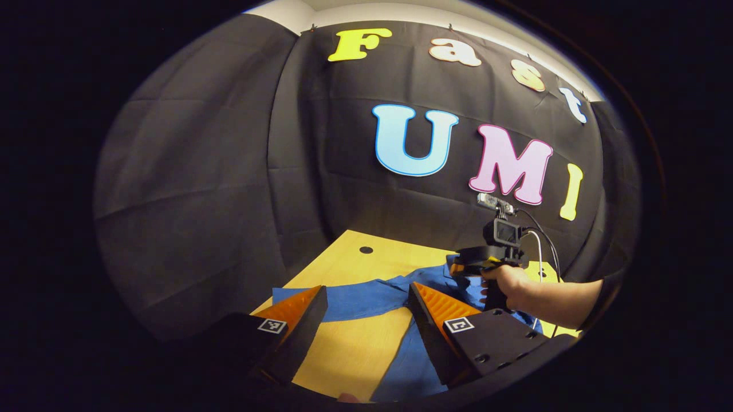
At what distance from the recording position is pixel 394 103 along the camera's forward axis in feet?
1.934

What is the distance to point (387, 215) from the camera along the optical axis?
0.769 meters

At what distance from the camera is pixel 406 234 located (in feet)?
2.560

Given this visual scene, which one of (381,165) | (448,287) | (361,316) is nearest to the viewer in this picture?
(361,316)

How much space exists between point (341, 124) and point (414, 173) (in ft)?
1.225

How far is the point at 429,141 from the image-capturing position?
0.615m

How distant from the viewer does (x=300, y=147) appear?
2.328 ft

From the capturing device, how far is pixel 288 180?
72.2cm

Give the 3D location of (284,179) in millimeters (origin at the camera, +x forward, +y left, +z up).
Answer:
(708, 338, 149)

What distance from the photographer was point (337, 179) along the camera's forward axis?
30.11 inches

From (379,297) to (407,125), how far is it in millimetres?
658

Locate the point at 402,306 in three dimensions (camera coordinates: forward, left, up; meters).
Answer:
(0.379, -0.090, -0.262)

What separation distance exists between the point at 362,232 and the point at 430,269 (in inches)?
14.78

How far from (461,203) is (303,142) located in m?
0.722

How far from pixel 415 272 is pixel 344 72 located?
926 millimetres

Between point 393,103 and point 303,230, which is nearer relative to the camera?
point 393,103

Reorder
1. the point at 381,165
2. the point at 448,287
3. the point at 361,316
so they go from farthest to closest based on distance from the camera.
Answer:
the point at 381,165 > the point at 448,287 > the point at 361,316

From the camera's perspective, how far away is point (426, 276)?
515mm

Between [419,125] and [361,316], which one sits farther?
[419,125]

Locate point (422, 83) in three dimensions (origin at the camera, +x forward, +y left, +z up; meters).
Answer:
(0.530, -0.227, 0.567)

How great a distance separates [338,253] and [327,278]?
14.0 cm

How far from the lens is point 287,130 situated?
65.3 cm
